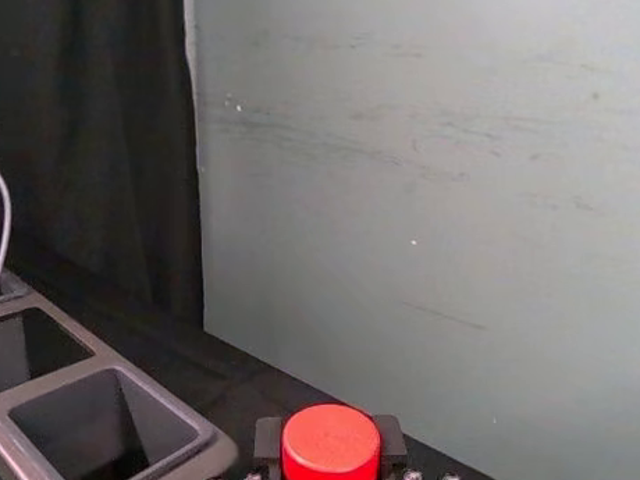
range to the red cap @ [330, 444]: 134 mm
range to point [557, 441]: 695 mm
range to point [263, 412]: 461 mm
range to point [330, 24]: 727 mm
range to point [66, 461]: 214 mm
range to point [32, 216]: 861 mm
